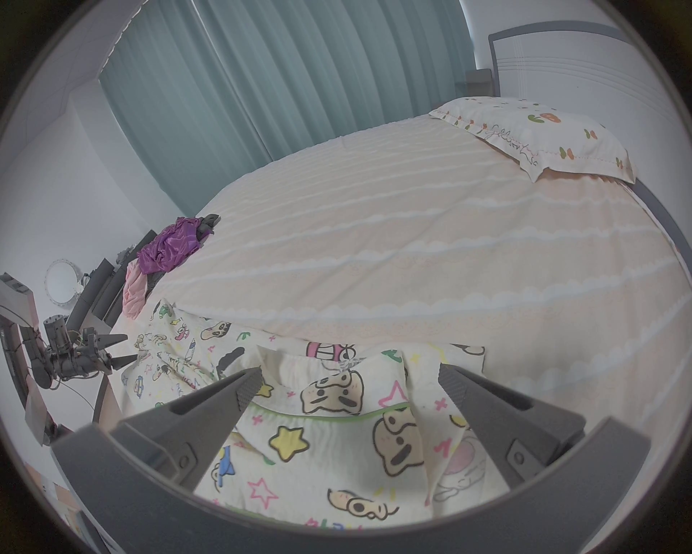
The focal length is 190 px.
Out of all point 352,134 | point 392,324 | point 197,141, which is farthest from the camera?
point 197,141

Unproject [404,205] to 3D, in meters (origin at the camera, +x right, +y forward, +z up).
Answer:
(0.089, 0.268, 0.111)

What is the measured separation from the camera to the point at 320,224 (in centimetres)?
31.2

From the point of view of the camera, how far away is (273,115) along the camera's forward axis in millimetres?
1071

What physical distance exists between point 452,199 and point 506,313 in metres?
0.185

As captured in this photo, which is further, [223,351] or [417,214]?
[417,214]

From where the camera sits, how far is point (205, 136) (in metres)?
1.162

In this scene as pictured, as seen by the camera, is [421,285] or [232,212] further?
[232,212]

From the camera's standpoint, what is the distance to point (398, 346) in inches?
5.83

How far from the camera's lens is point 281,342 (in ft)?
0.586

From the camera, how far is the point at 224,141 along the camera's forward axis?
47.79 inches

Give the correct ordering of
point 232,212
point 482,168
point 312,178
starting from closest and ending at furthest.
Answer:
point 482,168
point 312,178
point 232,212

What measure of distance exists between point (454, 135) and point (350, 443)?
0.695 m

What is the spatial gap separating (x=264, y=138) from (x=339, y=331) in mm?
1692

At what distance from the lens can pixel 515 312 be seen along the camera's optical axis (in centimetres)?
12.5

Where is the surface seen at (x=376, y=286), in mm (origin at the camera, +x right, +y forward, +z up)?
(32, 193, -9)

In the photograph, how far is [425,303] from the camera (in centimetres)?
16.3

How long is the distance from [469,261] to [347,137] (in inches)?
39.35

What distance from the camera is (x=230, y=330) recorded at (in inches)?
8.34

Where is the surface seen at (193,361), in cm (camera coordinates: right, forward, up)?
(-21.2, 20.2, -11.7)

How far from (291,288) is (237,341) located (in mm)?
93

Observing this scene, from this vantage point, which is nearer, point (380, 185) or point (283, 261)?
point (283, 261)

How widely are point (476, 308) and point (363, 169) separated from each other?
0.412 metres
